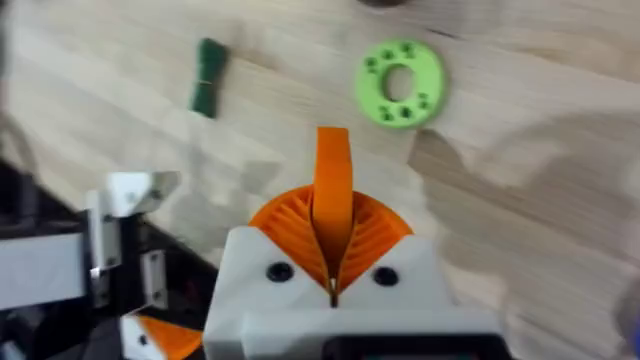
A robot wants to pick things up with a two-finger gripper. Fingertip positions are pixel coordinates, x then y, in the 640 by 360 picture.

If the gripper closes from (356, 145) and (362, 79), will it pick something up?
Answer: No

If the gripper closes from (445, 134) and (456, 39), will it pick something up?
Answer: No

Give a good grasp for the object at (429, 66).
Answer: [[374, 131], [400, 88]]

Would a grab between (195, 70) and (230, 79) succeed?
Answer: Yes

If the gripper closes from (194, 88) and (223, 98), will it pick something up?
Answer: Yes

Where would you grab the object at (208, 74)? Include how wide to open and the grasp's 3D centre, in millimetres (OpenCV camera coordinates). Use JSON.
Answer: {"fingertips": [[195, 71], [230, 79]], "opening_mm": 61, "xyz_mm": [-147, -129, 478]}

